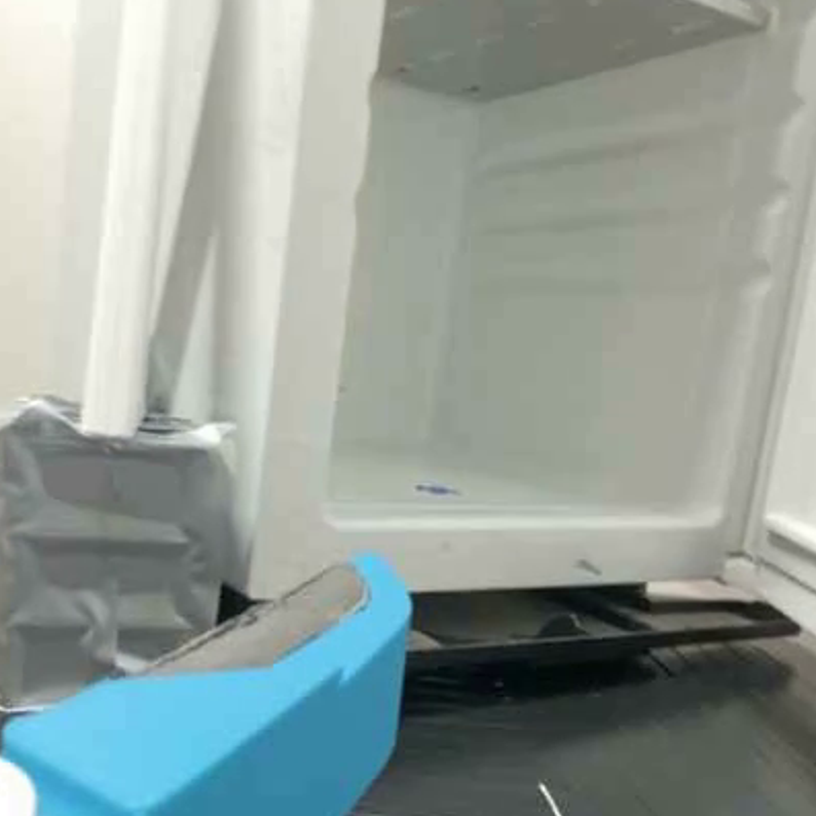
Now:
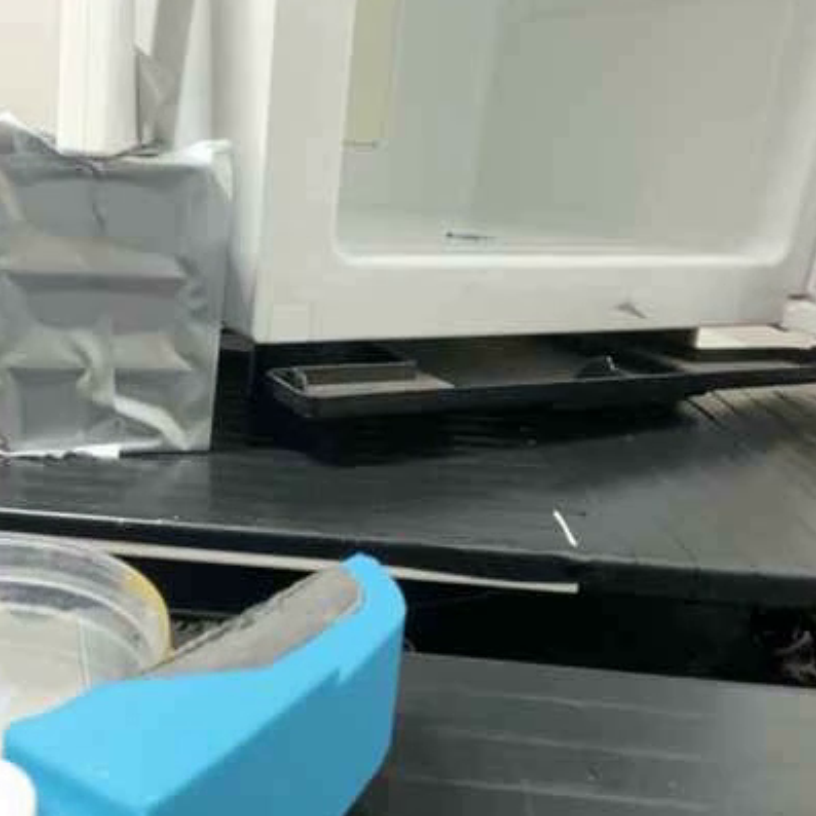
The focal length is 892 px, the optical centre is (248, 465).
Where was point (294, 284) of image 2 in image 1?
[287, 546]
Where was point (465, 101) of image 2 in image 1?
[422, 354]
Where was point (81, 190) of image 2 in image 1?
[99, 466]
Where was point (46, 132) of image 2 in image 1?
[68, 413]
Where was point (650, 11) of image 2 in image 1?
[584, 296]
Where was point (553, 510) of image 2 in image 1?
[540, 783]
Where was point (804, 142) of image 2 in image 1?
[729, 421]
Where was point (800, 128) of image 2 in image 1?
[724, 409]
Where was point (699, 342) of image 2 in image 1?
[649, 592]
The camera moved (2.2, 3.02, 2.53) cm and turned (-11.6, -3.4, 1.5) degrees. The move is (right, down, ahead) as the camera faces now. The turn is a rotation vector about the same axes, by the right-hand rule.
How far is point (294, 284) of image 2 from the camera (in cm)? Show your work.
In image 1: (287, 546)
Lens distortion: small
With the camera's turn undone = (287, 546) rotated by (11.6, 3.4, -1.5) degrees = (340, 363)
Disparity in y = 363 - 284 = 79 px
Pixels from centre = 363 - 465 = -102 px
Depth = (focal length * move down - pixels from centre * move ahead) / disparity = (892 * 3.02 - (-102) * 2.53) / 79 = (2693.84 - (-258.06)) / 79 = 2951.9 / 79 = 37.4 cm
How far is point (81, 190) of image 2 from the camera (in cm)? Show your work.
In image 1: (99, 466)
Lens distortion: small
With the camera's turn undone = (99, 466) rotated by (11.6, 3.4, -1.5) degrees = (148, 287)
Disparity in y = 287 - 190 = 97 px
Pixels from centre = 287 - 465 = -178 px
Depth = (focal length * move down - pixels from centre * move ahead) / disparity = (892 * 3.02 - (-178) * 2.53) / 97 = (2693.84 - (-450.34)) / 97 = 3144.18 / 97 = 32.4 cm
